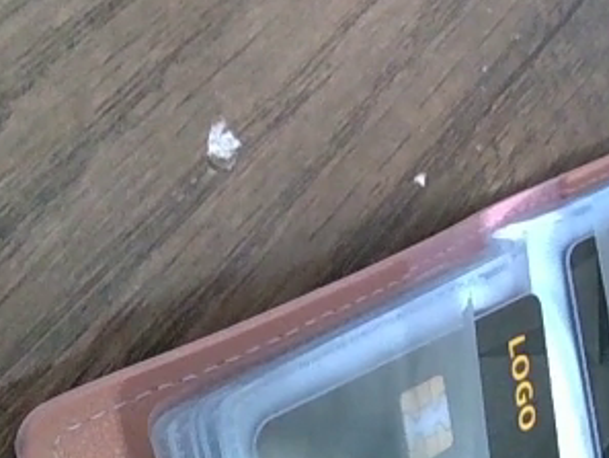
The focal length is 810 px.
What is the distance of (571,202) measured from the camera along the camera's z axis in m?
0.138

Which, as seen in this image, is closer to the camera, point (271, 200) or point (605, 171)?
point (271, 200)

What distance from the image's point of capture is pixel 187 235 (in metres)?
0.105

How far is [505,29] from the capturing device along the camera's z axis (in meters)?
0.137

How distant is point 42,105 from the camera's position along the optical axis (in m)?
0.095

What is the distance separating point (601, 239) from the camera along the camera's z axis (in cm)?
14.0

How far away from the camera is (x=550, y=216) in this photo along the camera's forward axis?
134 mm

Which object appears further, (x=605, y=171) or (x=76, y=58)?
(x=605, y=171)

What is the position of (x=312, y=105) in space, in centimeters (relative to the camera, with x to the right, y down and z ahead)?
(0.1, -1.7, 11.6)

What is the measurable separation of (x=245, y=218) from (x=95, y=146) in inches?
0.88

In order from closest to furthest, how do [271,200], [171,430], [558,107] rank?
1. [171,430]
2. [271,200]
3. [558,107]

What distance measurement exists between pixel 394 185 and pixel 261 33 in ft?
0.102

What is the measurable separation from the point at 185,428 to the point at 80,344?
18 millimetres

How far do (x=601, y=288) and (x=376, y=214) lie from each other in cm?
4.7

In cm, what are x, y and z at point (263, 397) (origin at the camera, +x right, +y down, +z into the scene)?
(-0.5, 2.0, 9.2)

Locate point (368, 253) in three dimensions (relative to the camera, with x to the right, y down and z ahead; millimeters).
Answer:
(10, 4, 122)

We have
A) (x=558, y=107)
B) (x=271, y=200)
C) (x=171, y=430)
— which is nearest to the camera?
(x=171, y=430)

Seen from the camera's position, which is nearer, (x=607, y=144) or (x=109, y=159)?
(x=109, y=159)

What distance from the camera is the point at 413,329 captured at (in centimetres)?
10.6

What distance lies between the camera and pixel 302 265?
0.115 m

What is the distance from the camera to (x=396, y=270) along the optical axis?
0.119m

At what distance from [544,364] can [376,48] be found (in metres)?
0.055
